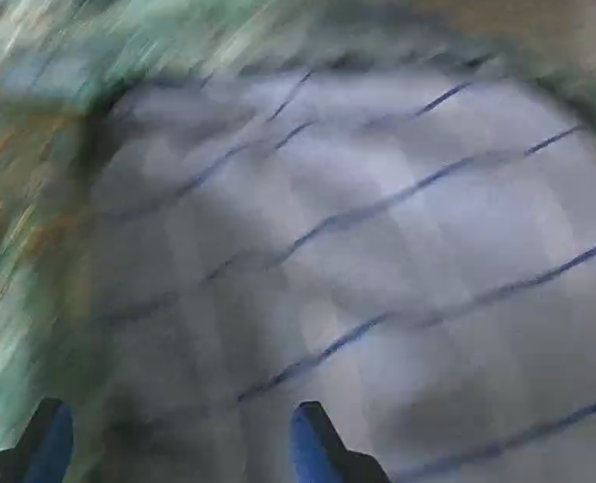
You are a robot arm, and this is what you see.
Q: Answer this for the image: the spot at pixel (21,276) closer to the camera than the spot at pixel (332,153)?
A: yes
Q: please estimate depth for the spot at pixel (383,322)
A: 6.7 in
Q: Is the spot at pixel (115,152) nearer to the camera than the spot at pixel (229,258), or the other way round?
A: the spot at pixel (229,258)
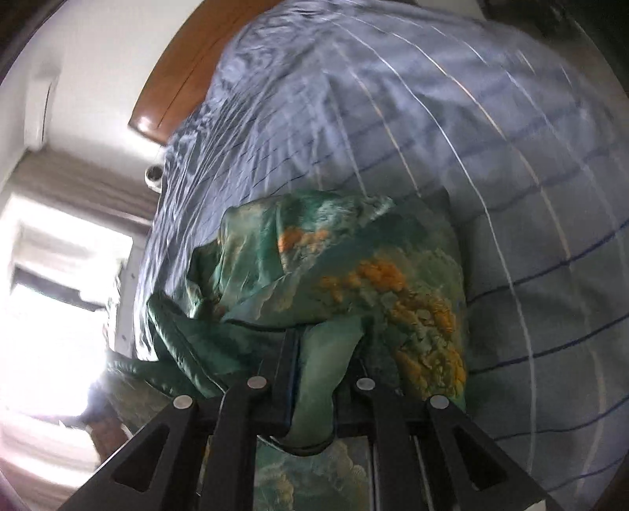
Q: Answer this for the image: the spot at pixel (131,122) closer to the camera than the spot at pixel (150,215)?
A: yes
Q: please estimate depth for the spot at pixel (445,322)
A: 4.0 in
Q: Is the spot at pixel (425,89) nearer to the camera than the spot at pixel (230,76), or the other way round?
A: the spot at pixel (425,89)
